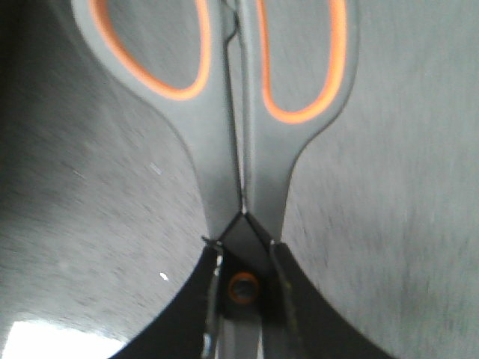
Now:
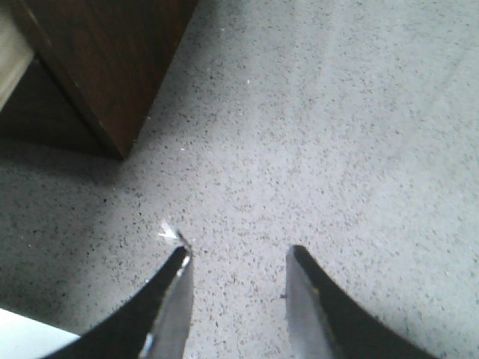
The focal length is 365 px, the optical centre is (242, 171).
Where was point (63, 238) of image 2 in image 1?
out of view
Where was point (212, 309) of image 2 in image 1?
out of view
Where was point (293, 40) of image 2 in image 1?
hidden
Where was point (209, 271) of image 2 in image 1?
out of view
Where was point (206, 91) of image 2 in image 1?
[46, 164]
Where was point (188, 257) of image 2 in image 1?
on the gripper
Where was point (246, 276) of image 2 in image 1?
out of view
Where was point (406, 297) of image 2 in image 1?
out of view
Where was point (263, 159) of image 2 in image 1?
[106, 244]
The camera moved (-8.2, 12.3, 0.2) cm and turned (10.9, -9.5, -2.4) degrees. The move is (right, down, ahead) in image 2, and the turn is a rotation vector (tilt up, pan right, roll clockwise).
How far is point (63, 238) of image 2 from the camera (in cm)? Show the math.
Match in image 1: out of view, so can't triangulate
Depth ~ 27.2 cm
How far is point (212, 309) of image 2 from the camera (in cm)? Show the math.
Match in image 1: out of view, so can't triangulate
Depth ~ 24.4 cm
